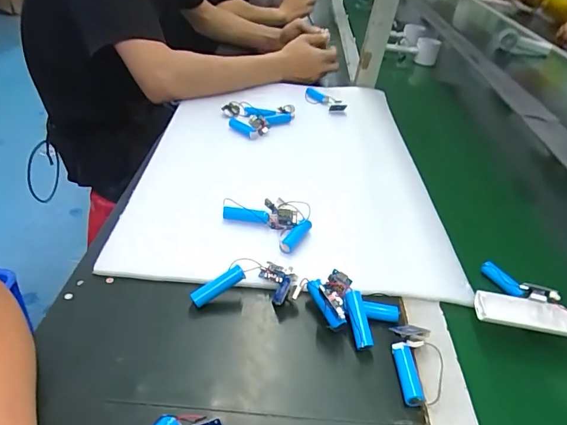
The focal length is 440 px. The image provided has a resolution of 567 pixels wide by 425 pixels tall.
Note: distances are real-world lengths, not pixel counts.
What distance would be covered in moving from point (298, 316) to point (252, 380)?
0.298 feet

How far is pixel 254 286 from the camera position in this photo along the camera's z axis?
409 millimetres

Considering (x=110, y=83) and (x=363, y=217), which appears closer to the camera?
(x=110, y=83)

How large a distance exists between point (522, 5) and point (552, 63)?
43.00 inches

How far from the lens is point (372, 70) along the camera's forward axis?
2.968ft

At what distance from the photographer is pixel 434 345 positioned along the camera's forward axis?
368mm

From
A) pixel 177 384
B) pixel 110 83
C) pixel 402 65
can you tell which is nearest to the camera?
pixel 177 384

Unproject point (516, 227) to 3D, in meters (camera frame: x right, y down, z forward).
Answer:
(1.041, 0.066, 1.930)

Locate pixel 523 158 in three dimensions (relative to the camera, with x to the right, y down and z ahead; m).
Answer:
(0.988, -0.223, 1.795)

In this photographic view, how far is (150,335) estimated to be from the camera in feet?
1.182

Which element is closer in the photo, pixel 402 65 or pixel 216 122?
pixel 216 122

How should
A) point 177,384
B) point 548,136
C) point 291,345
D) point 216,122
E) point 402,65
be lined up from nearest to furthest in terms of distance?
1. point 177,384
2. point 291,345
3. point 216,122
4. point 548,136
5. point 402,65

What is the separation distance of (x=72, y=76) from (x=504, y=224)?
178.7 cm

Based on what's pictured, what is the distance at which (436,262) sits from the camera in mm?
1092

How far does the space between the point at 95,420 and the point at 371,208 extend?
0.793 metres

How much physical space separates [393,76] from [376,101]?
55.9 centimetres

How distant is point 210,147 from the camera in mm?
728

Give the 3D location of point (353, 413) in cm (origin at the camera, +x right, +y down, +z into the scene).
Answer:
(5.1, 14.8, 31.5)

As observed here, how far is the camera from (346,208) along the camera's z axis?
0.998 meters

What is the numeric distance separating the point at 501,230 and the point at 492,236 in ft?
0.268

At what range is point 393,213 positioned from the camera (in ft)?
3.303

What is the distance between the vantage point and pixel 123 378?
1.053ft

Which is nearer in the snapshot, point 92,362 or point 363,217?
point 92,362
